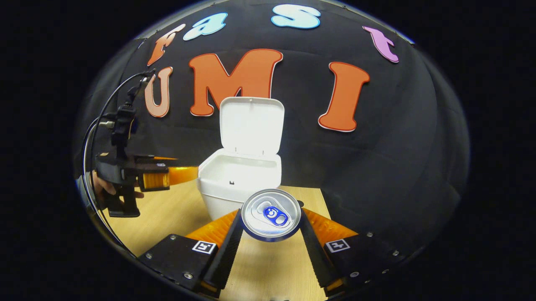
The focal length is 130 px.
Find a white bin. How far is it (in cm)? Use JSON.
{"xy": [240, 169], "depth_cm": 45.8}
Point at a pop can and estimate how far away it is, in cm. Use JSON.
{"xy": [270, 213], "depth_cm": 12.1}
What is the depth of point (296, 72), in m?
0.342
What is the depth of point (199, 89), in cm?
38.8
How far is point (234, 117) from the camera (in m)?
0.368
